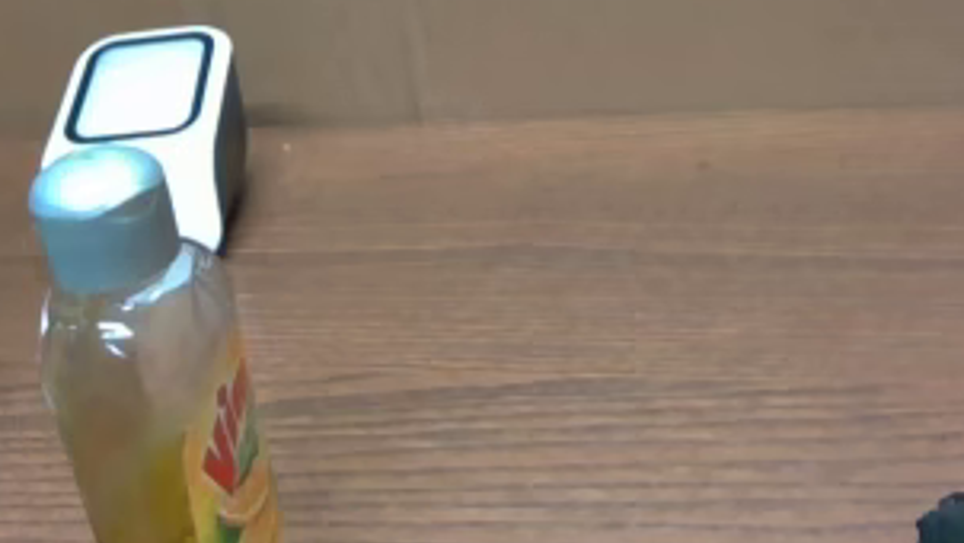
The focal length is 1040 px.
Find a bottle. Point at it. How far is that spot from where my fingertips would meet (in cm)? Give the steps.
Where the fingertips would meet: pixel (419, 541), depth ≈ 9.5 cm
Bottle: pixel (145, 356), depth ≈ 24.2 cm
Ahead = object depth - fingertip depth = 24.2 - 9.5 = 14.7 cm
Right of the fingertips ≈ -6.4 cm
Down from the fingertips ≈ 1.1 cm
Distance = sqrt(ahead^2 + right^2 + down^2) = sqrt(14.7^2 + (-6.4)^2 + 1.1^2) = 16.1 cm
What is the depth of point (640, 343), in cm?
42.0
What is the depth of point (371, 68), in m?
0.65
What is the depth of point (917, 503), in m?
0.33
